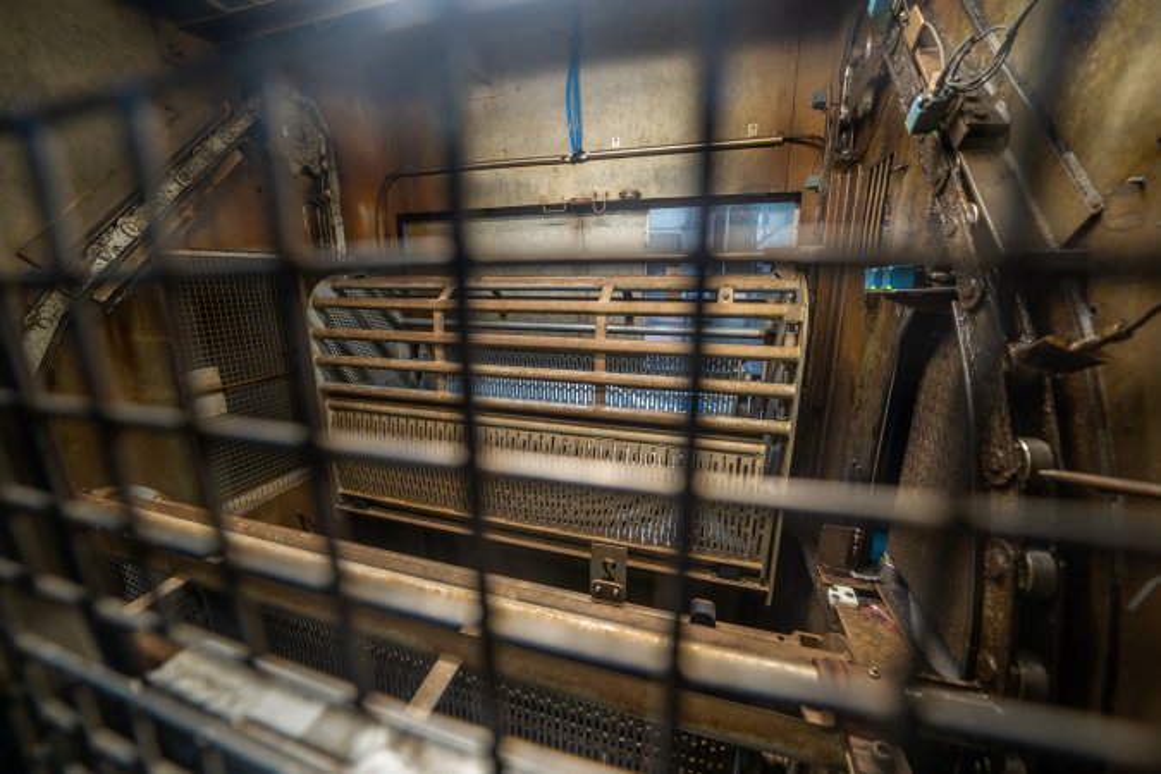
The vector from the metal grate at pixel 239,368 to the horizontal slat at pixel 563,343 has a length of 1.36m.
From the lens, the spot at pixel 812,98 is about 1.92m away.
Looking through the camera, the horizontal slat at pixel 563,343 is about 1.54m away.
